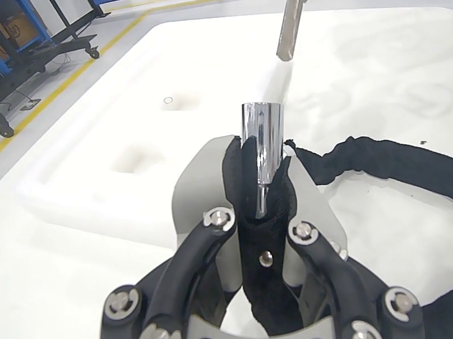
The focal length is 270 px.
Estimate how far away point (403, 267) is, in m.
0.185
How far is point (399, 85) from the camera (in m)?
0.330
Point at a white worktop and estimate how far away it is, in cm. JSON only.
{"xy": [34, 311], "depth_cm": 19.2}
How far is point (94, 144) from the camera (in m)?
0.271
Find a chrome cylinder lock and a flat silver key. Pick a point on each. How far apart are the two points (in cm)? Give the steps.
Chrome cylinder lock: at (261, 133), depth ~ 11.8 cm
Flat silver key: at (291, 14), depth ~ 10.8 cm
Offset in the image plane ~ 4.9 cm
Depth offset = 11.8 - 10.8 = 1.0 cm
Distance = sqrt(offset in the image plane**2 + depth offset**2) = sqrt(4.9**2 + 1.0**2) = 5.0 cm
